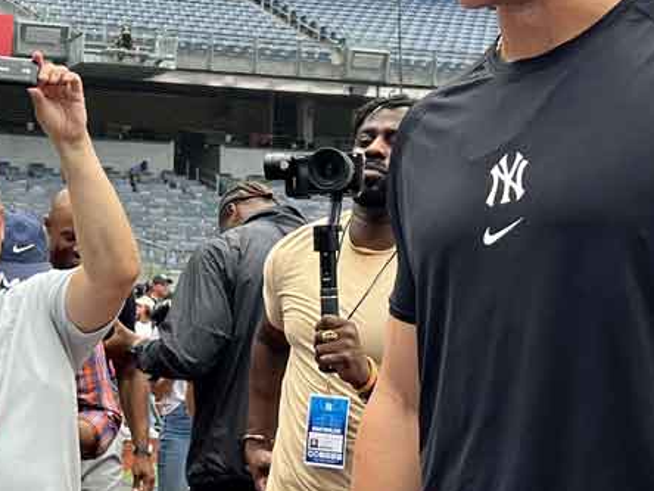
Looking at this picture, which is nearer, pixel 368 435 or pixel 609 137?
pixel 609 137

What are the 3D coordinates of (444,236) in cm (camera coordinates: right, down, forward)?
(16, -1, 215)

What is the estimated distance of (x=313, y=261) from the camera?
4761mm

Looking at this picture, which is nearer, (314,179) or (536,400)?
(536,400)

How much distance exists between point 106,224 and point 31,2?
27.8m

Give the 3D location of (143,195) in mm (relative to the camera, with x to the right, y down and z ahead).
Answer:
(-3305, -901, 28338)

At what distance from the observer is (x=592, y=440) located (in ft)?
6.53

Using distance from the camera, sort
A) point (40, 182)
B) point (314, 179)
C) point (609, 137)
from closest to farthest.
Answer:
point (609, 137)
point (314, 179)
point (40, 182)

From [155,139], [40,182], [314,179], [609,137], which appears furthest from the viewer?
[155,139]

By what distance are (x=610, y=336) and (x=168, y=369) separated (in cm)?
378

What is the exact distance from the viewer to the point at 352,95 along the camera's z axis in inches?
1303

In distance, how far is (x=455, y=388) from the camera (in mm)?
2138

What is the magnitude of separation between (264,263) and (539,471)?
352 centimetres

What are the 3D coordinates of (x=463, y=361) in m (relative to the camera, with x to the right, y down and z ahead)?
(0.18, 0.15, 2.12)

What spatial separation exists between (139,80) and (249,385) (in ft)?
87.1

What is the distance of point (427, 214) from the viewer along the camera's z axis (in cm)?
221

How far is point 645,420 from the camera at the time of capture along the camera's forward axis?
196cm

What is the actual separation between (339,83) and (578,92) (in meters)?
30.4

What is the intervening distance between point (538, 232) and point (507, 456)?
0.29m

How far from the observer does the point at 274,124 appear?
34055 millimetres

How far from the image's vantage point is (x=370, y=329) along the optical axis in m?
4.46

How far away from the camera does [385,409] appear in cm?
244
